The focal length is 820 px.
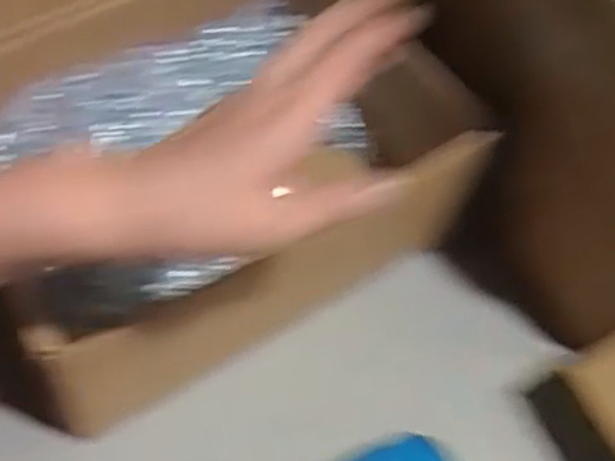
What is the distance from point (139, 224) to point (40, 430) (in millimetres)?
257

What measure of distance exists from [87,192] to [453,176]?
0.270m

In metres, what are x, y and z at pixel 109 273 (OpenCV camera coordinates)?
(-0.129, 0.028, 0.516)

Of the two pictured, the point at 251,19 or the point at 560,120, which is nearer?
the point at 560,120

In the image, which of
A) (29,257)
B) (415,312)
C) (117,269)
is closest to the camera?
(29,257)

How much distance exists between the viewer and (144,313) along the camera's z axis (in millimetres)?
474

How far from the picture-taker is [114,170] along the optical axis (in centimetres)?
34.1

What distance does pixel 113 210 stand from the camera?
0.333 metres

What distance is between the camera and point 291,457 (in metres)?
0.534

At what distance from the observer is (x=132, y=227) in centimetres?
33.8

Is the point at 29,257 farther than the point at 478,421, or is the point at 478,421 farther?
the point at 478,421

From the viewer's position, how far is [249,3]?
625 mm

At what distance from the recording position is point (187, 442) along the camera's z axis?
0.531 meters

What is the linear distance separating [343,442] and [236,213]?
25.1 centimetres

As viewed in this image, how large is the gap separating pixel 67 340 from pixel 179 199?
14.4cm

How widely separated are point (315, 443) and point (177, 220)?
253 mm

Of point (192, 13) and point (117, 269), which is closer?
point (117, 269)

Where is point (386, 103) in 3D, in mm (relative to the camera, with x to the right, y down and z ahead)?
(53, -91, 589)

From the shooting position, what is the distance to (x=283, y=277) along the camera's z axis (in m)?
0.494

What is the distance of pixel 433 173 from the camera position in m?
0.508

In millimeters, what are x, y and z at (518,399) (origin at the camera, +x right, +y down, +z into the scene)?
(135, 110, 574)

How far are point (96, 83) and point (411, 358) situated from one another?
0.295 m

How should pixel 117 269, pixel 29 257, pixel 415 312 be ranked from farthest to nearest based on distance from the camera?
pixel 415 312 > pixel 117 269 > pixel 29 257
